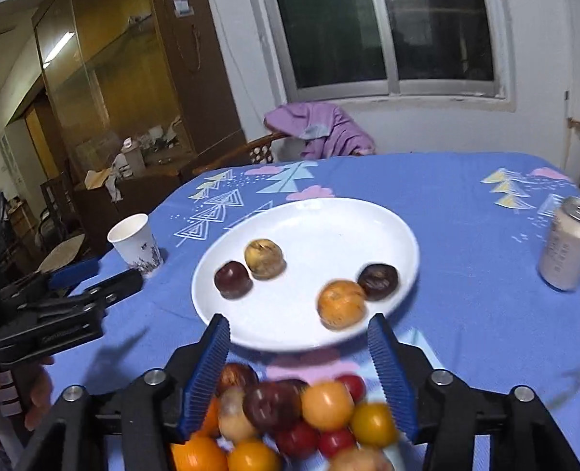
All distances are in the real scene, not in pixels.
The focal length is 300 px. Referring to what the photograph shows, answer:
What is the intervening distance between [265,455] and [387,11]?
1.552 meters

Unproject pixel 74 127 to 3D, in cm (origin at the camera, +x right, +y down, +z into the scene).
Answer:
(-139.5, -71.0, 145.7)

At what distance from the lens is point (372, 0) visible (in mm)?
1036

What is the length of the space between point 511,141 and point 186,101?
1475 mm

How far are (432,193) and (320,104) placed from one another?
2.644 ft

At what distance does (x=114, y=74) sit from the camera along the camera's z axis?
1.184m

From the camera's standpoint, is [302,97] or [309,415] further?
[302,97]

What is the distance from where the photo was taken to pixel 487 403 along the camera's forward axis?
5.8 centimetres

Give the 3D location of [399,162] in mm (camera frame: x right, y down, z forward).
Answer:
(213, -143, 539)

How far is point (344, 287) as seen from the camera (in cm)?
25.6

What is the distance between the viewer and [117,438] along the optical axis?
0.203 m

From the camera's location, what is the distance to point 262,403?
0.171m

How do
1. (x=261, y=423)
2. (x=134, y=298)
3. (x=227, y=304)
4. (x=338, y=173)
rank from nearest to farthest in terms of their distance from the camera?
(x=261, y=423)
(x=227, y=304)
(x=134, y=298)
(x=338, y=173)

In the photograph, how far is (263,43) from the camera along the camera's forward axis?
1.250 meters

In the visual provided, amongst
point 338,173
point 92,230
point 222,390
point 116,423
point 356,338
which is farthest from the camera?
point 92,230

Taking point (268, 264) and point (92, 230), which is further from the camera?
point (92, 230)

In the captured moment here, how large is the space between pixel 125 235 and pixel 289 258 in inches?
10.50

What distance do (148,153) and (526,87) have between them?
195.1 centimetres

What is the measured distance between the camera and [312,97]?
1.455 meters

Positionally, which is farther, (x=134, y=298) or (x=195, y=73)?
(x=195, y=73)

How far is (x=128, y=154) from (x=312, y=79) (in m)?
1.007

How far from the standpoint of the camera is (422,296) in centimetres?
28.1

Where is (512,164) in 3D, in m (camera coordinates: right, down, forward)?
(0.426, -0.141, 0.444)
